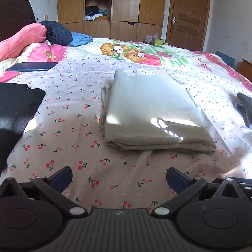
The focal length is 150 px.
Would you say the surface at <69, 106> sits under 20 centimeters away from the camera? no
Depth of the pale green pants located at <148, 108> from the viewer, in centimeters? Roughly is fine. 26 centimeters
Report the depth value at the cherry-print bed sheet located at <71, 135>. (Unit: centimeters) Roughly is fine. 23 centimeters
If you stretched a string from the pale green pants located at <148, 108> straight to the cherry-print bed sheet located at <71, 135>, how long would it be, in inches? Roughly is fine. 6 inches
